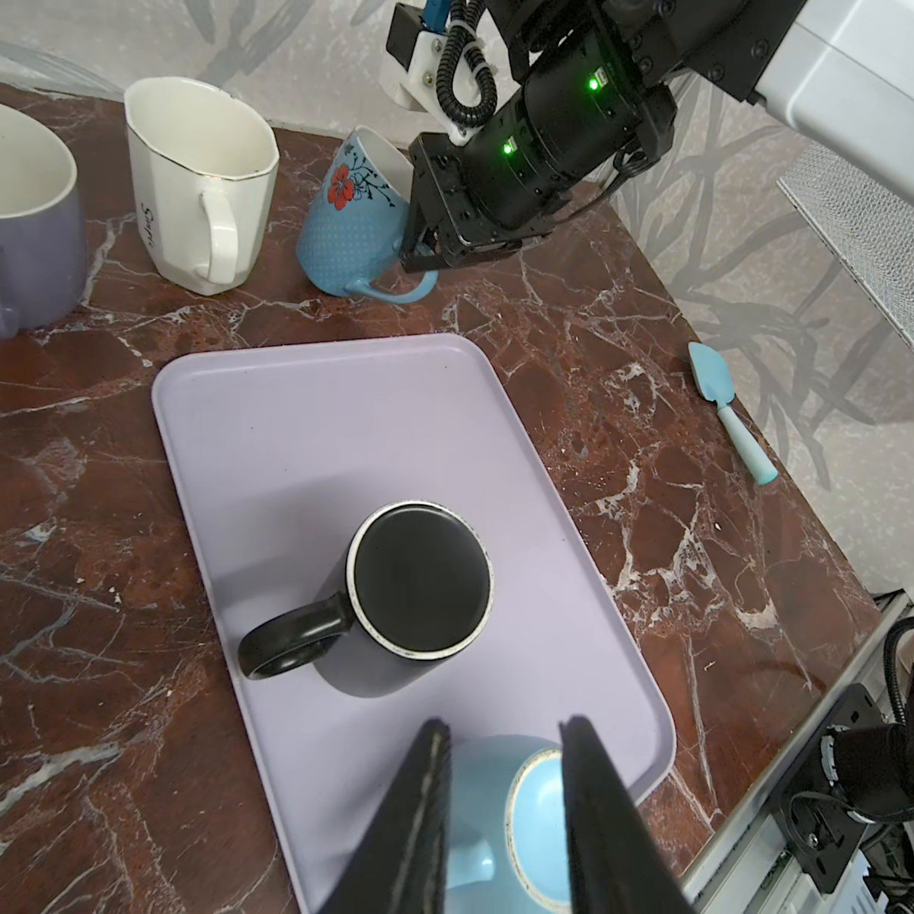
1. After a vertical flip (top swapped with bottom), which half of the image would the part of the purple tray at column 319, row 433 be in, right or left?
left
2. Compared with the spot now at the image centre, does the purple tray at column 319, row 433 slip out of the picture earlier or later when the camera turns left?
later
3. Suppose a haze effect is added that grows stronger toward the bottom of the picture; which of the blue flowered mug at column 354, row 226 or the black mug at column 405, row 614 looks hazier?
the black mug
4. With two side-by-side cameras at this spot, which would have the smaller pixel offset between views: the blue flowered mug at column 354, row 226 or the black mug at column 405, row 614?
the blue flowered mug
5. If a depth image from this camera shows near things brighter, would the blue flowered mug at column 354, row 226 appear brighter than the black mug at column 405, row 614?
no
